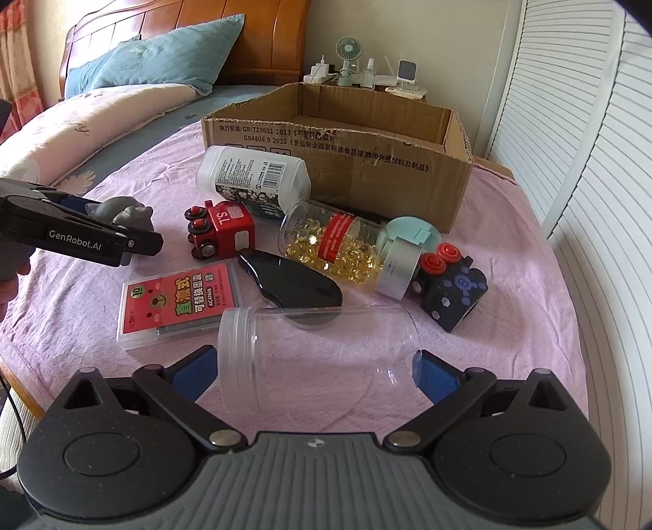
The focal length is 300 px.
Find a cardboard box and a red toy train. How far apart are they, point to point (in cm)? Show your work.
Cardboard box: pixel (388, 155), depth ≈ 22.1 cm
Red toy train: pixel (223, 228), depth ≈ 20.7 cm
Offset across the image ≈ 13.8 cm
Depth offset = 22.1 - 20.7 = 1.4 cm
Straight-line distance = √(offset across the image² + depth offset²) = √(13.8² + 1.4²) = 13.9 cm
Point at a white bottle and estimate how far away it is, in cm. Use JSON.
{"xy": [268, 183], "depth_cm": 21.1}
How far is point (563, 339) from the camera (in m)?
0.18
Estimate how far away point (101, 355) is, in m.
0.16
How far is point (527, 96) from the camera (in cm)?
69.7
